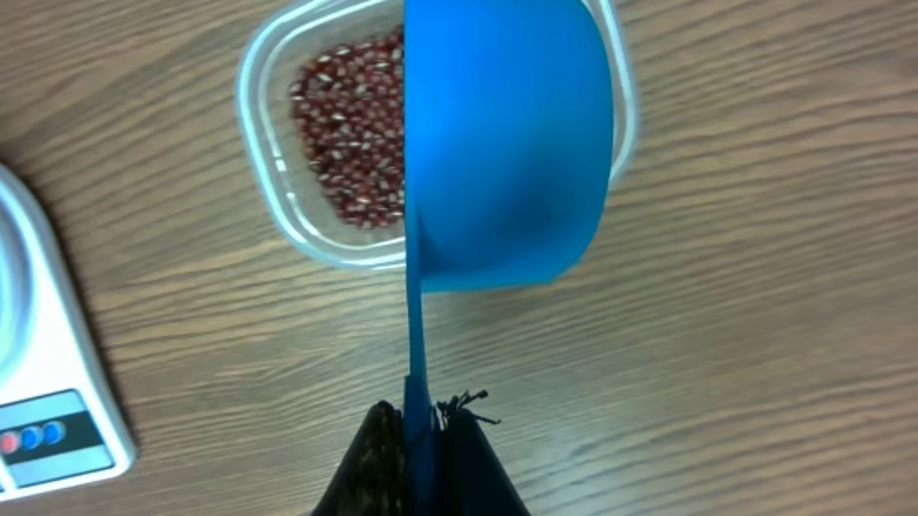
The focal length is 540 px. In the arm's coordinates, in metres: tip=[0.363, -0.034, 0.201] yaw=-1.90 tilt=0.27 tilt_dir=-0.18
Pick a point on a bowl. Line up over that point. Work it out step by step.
Bowl: at (350, 14)
Going straight down, the gripper lands at: (454, 240)
Error right in the picture ≈ -0.043 m
Error up in the picture ≈ 0.106 m
Picture right, in the arm's axes = (cos(yaw), sin(yaw)) = (cos(-1.90), sin(-1.90)) = (-0.323, -0.946)
Picture up, in the arm's axes = (-sin(yaw), cos(yaw)) = (0.946, -0.323)
Move = error right * picture right + error up * picture up = -0.043 * (-0.323, -0.946) + 0.106 * (0.946, -0.323) = (0.114, 0.006) m
Goal = tip + move = (0.363, -0.034) + (0.114, 0.006) = (0.477, -0.028) m
Length of the move = sqrt(0.114^2 + 0.006^2) = 0.114 m
Lined up to begin with (within 0.02 m)? 0.114 >= 0.02, so no
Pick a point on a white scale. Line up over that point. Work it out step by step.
White scale: at (17, 428)
Going straight down, the gripper lands at: (454, 240)
Error right in the picture ≈ -0.253 m
Error up in the picture ≈ -0.112 m
Picture right, in the arm's axes = (cos(yaw), sin(yaw)) = (cos(-1.90), sin(-1.90)) = (-0.323, -0.946)
Picture up, in the arm's axes = (-sin(yaw), cos(yaw)) = (0.946, -0.323)
Move = error right * picture right + error up * picture up = -0.253 * (-0.323, -0.946) + (-0.112) * (0.946, -0.323) = (-0.024, 0.276) m
Goal = tip + move = (0.363, -0.034) + (-0.024, 0.276) = (0.339, 0.242) m
Length of the move = sqrt((-0.024)^2 + 0.276^2) = 0.277 m
Lined up to begin with (within 0.02 m)? 0.277 >= 0.02, so no
